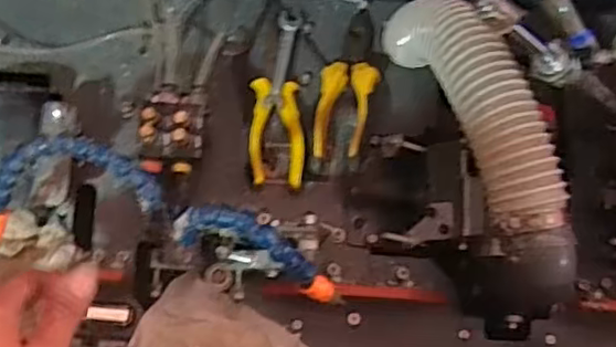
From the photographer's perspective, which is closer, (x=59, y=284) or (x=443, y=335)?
(x=59, y=284)

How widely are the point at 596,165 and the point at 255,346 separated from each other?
34.3 centimetres

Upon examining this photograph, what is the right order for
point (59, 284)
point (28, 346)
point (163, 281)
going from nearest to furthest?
point (28, 346) < point (59, 284) < point (163, 281)

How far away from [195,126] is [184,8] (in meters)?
0.15

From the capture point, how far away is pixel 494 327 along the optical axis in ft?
1.95

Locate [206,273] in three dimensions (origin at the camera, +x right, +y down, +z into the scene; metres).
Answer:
(-0.085, 0.084, 0.570)

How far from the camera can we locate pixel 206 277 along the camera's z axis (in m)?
0.57

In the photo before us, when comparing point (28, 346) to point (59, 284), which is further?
point (59, 284)

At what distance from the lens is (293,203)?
0.61 meters

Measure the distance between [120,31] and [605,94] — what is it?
0.42 meters

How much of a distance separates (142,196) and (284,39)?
226mm

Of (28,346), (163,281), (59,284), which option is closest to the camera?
(28,346)

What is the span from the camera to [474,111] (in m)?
0.52

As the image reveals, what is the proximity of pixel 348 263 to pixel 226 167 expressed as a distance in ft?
0.45

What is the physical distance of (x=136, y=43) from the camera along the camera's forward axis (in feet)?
2.04

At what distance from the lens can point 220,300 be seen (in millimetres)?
572

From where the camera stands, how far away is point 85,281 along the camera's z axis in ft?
1.36

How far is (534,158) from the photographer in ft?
1.64

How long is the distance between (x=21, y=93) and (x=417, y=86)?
13.90 inches

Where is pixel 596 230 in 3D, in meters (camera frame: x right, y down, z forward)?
(0.251, 0.051, 0.627)

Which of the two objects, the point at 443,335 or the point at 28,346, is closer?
the point at 28,346

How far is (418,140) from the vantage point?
2.057ft

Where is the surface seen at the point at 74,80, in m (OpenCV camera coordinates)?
(-0.215, -0.086, 0.617)
